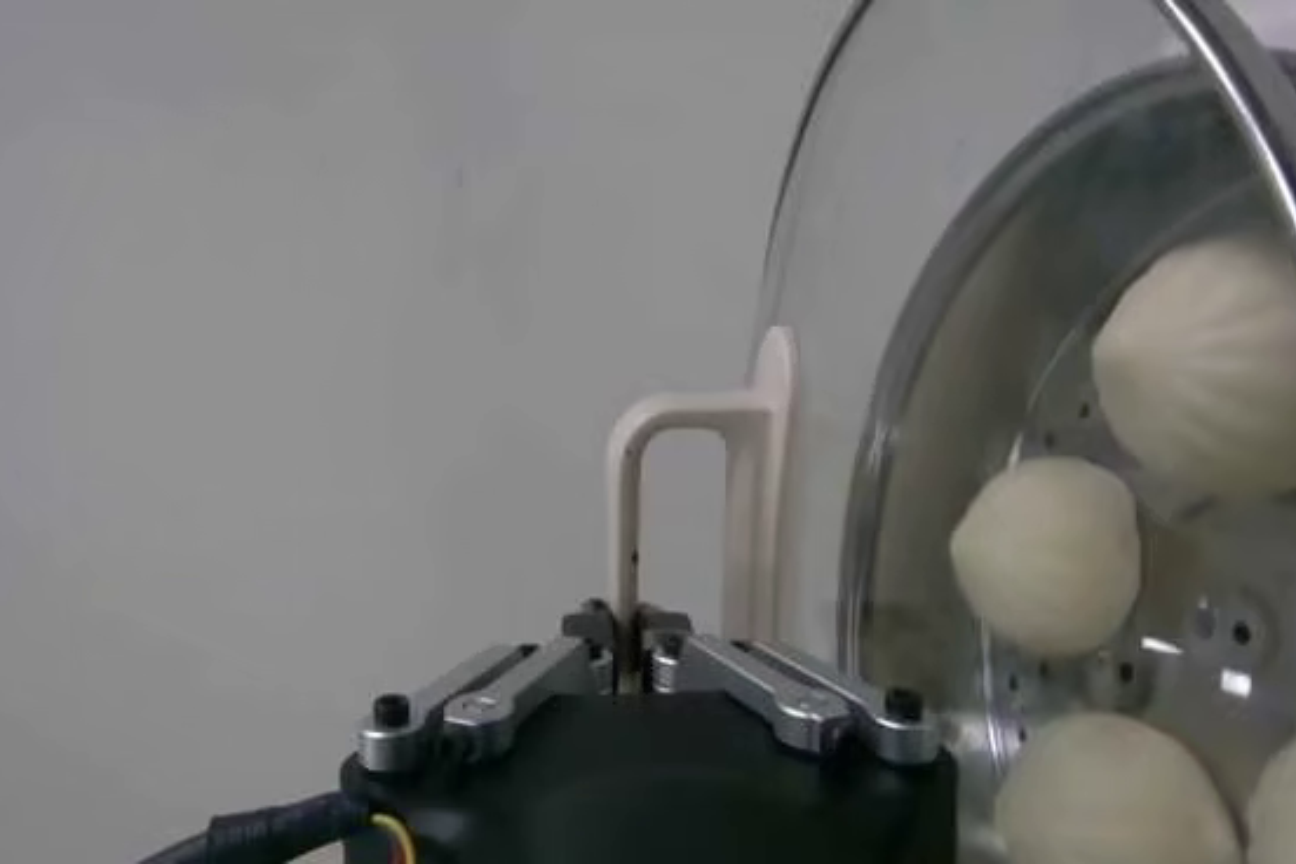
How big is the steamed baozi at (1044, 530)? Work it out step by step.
Physical size ~ 7.5 cm
Endpoints: (1044, 459), (1044, 656)
Size in the image = 656 - 459 = 197 px
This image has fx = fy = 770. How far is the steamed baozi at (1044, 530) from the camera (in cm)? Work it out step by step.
Depth = focal length * physical size / size in the image = 770 * 7.5 / 197 = 29.3 cm
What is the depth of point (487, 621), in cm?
55.8
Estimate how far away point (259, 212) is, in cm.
51.6
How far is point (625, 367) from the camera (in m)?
0.525
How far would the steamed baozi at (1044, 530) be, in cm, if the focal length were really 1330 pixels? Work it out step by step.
Depth = focal length * physical size / size in the image = 1330 * 7.5 / 197 = 50.6 cm
